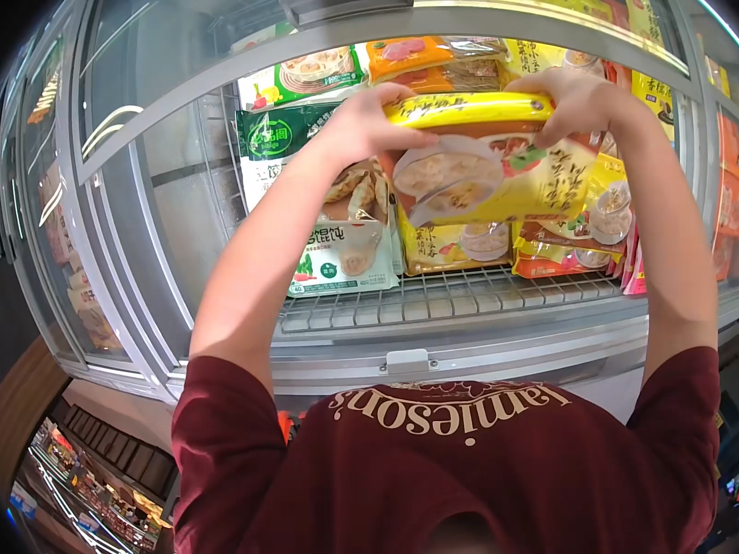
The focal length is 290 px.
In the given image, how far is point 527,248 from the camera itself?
50.3cm

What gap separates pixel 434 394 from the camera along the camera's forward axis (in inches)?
8.33

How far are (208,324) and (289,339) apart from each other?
32.9 centimetres

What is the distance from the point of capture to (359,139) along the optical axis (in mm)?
224

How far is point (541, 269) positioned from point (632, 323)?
27.9 cm

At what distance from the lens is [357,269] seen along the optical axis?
56.3cm

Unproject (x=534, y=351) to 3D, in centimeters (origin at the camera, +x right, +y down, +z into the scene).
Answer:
(16.7, 7.5, 24.8)

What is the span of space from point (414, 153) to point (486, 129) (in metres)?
0.07

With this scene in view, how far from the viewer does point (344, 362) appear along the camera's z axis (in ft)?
0.95

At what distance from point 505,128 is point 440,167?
81 mm

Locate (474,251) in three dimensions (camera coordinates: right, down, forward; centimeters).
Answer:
(23.0, -5.8, 60.0)

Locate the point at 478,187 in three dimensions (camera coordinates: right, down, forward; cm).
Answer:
(11.5, -9.8, 28.0)

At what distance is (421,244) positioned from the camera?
1.928 feet

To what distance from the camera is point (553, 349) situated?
24.4cm

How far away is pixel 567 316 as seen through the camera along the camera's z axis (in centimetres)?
41.5

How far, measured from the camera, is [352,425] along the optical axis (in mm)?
199
